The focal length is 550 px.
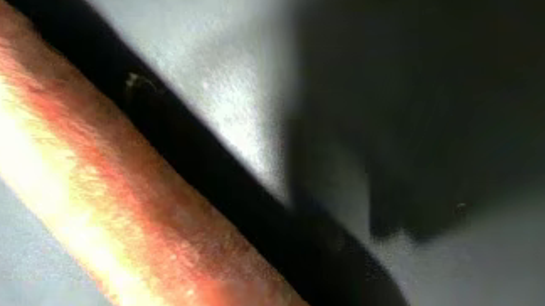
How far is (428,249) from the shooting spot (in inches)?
4.22

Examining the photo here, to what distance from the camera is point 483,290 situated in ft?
0.355

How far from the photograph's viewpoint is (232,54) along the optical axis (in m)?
0.101

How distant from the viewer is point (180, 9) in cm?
10.0

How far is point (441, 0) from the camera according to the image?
90 millimetres

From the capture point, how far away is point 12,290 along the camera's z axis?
5.11 inches

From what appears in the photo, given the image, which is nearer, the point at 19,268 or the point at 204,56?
the point at 204,56

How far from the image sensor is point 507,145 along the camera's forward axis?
9.7 cm

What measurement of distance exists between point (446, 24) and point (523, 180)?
34 millimetres

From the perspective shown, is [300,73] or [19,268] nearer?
[300,73]

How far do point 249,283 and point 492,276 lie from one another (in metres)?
0.050

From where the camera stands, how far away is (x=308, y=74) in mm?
100

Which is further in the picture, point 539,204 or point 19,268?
point 19,268

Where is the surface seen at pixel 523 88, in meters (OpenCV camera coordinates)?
(0.045, -0.012, 0.092)

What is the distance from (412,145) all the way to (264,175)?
29 millimetres

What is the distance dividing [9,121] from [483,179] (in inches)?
3.23

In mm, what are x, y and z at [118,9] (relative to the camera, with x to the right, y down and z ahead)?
(-26, -25, 102)

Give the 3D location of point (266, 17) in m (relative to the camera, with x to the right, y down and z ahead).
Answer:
(-0.001, -0.024, 0.097)

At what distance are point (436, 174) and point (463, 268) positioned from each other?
0.072 ft

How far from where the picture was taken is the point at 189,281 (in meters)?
0.093
